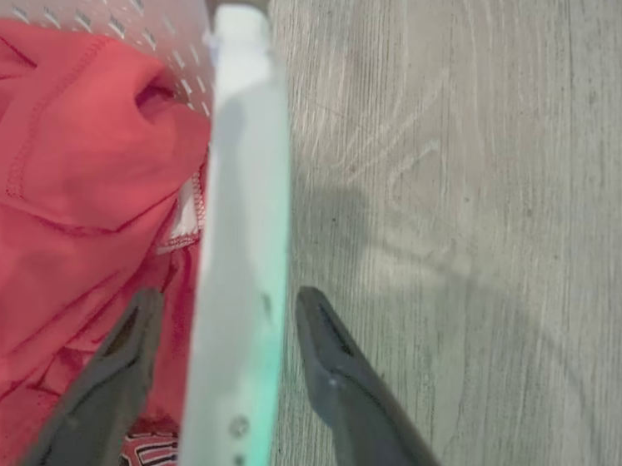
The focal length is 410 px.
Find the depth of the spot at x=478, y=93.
228 mm
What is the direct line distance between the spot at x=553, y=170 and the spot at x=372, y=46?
109 mm
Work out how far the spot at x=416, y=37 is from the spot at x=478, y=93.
43 mm
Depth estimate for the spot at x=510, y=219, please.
224 mm
